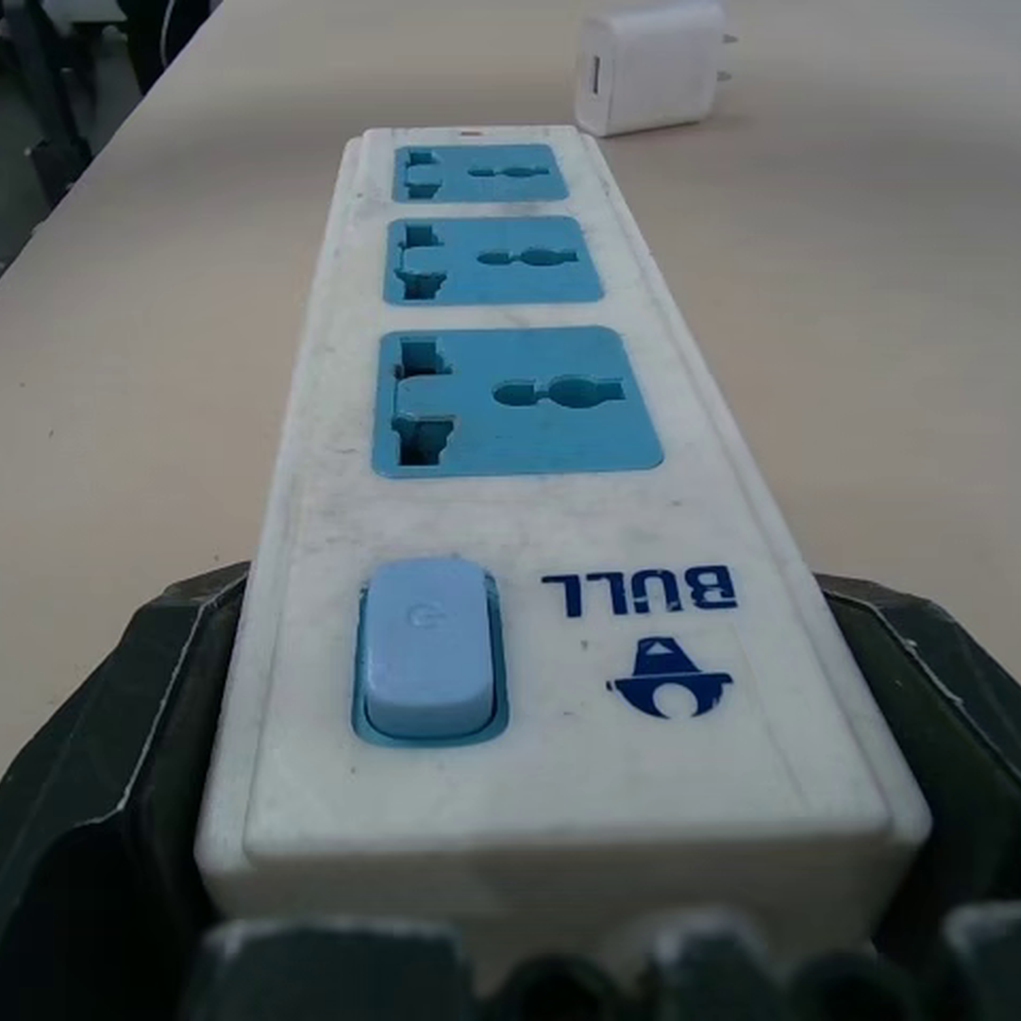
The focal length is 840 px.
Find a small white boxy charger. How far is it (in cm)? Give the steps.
Location: (647, 64)
Edge pixels: (577, 78), (720, 55)
Size in the image = √((720 - 577)² + (78 - 55)²) = 145 px
True size ≈ 4.7 cm
Distance from the camera = focal length × true size / size in the image = 840 × 4.7 / 145 = 27.2 cm
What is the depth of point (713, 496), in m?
0.084
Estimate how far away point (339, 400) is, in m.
0.101
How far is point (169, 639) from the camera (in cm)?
7.2
